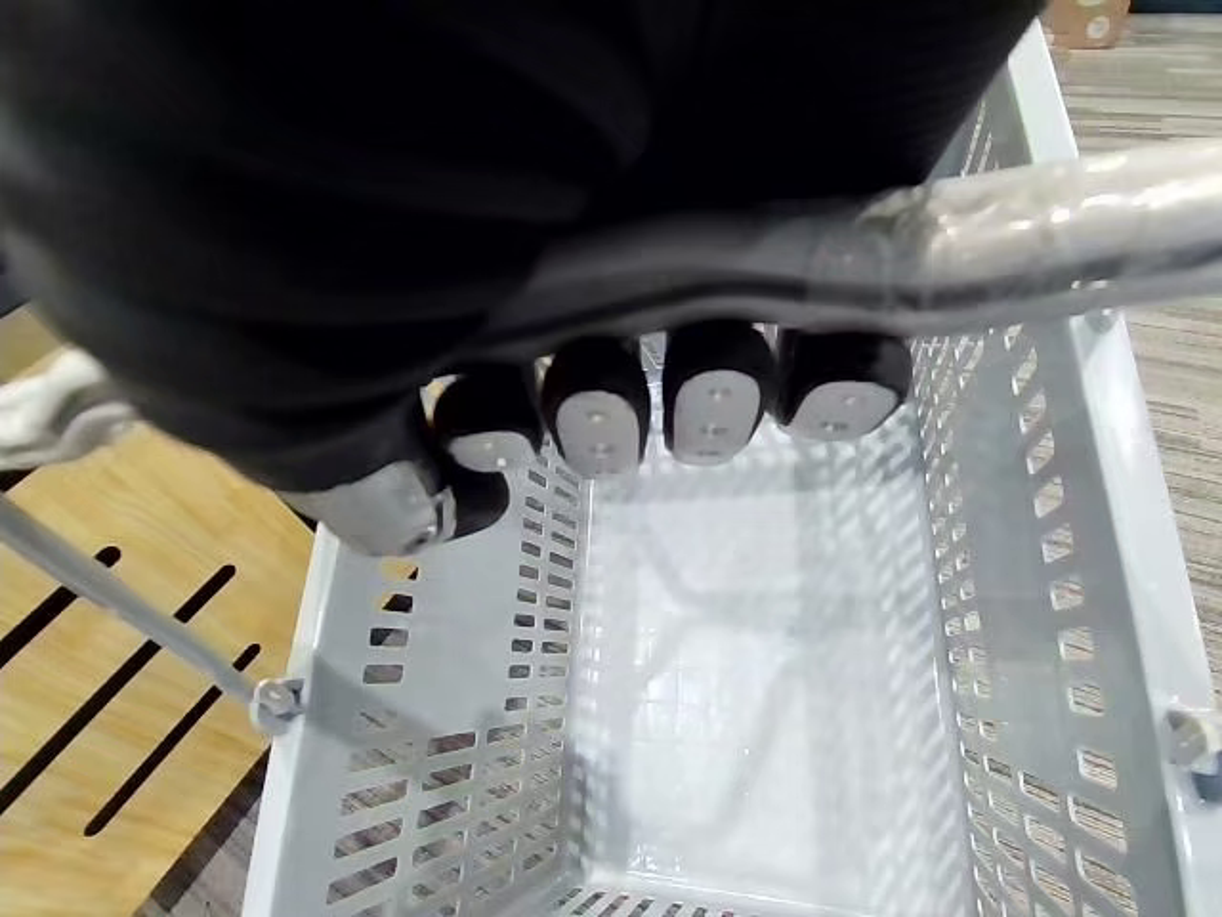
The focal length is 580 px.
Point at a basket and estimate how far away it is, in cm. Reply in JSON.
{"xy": [867, 677], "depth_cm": 31.2}
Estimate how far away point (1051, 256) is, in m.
0.06
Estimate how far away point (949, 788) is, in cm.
28.3
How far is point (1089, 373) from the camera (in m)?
0.13
